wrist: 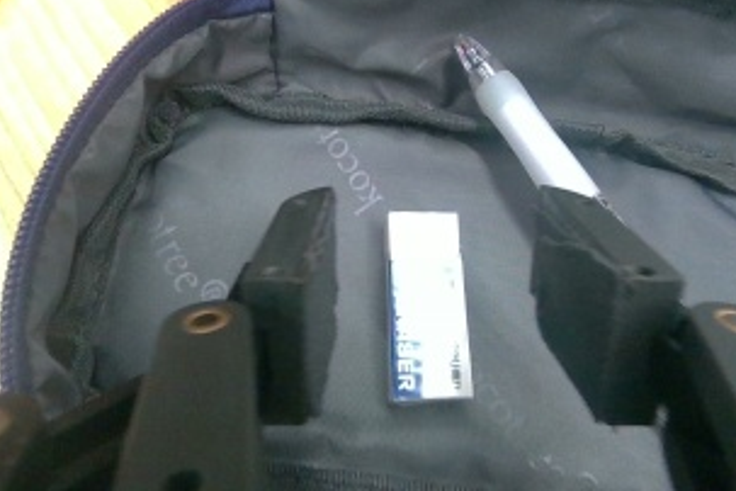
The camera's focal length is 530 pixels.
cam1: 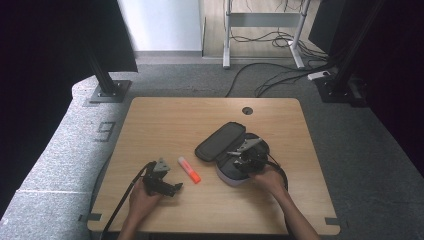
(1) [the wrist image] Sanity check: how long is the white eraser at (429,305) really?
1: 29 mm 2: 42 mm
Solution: 2: 42 mm
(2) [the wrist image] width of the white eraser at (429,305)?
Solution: 17 mm
